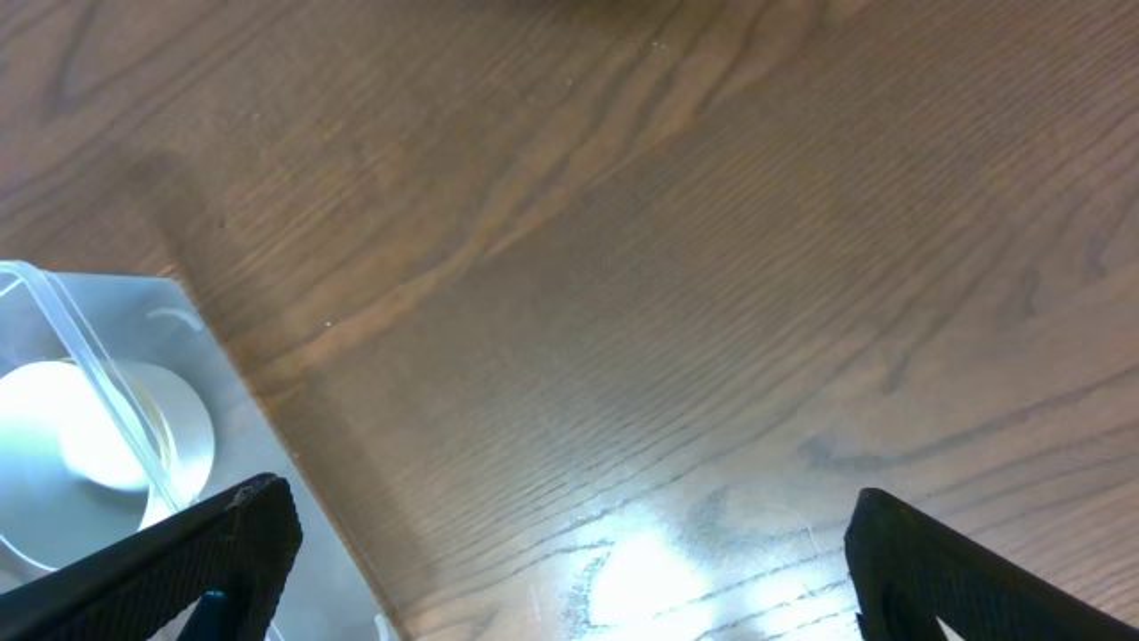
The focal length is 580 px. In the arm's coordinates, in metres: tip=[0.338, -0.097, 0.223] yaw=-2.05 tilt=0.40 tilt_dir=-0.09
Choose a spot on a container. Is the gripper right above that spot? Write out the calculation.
Container: at (93, 481)
Going straight down, the gripper lands at: (631, 354)
Error right in the picture ≈ -0.334 m
Error up in the picture ≈ -0.086 m
Picture right, in the arm's axes = (cos(yaw), sin(yaw)) = (cos(-2.05), sin(-2.05)) = (-0.461, -0.887)
Picture up, in the arm's axes = (-sin(yaw), cos(yaw)) = (0.887, -0.461)
Move = error right × picture right + error up × picture up = -0.334 × (-0.461, -0.887) + (-0.086) × (0.887, -0.461) = (0.078, 0.336) m
New position = tip + move = (0.338, -0.097) + (0.078, 0.336) = (0.416, 0.239) m
Length of the move = √(0.078² + 0.336²) = 0.345 m
Lined up (within 0.02 m)? 0.345 ≥ 0.02, so no
